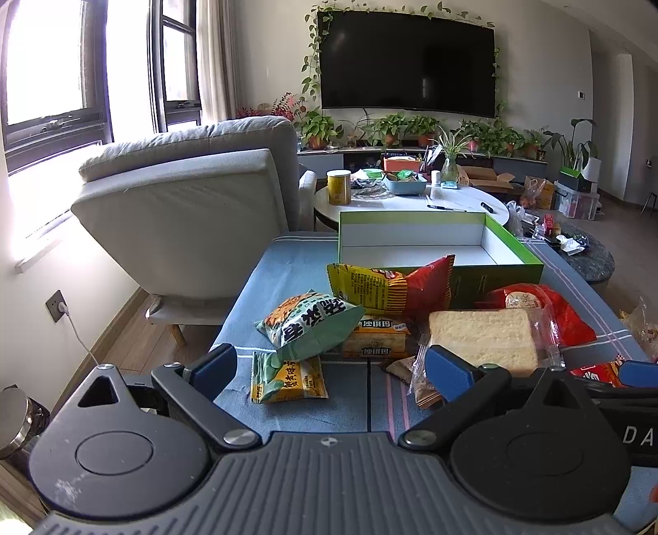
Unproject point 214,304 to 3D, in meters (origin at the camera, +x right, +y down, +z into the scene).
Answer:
(-0.379, 0.096, 0.971)

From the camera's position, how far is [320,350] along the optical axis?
0.922ft

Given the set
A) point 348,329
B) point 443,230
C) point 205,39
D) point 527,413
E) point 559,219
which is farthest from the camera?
point 559,219

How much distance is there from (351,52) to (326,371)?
2620mm

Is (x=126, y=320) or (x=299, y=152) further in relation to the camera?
(x=299, y=152)

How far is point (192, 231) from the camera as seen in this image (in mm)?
672

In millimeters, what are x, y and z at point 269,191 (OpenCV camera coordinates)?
(-119, -172, 601)

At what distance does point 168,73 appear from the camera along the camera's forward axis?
5.156 feet

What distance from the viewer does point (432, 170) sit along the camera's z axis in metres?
1.293

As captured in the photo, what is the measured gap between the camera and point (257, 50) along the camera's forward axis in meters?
2.081

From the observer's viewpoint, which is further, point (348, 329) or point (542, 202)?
point (542, 202)

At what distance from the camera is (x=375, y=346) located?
0.998ft

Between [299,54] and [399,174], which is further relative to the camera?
[299,54]

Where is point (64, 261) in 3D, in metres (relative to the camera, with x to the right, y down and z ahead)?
(-0.950, -0.051, 0.801)

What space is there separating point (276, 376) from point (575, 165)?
3.351 metres

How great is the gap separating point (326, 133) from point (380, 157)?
48.3 cm

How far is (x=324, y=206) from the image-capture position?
3.550 feet

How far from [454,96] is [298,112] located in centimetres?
138.3

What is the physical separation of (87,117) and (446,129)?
2659 mm

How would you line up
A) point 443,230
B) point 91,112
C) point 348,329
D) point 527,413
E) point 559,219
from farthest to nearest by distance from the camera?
point 559,219, point 91,112, point 443,230, point 348,329, point 527,413

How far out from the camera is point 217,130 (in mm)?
612

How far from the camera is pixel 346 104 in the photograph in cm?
231.9

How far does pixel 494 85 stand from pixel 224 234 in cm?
282.7
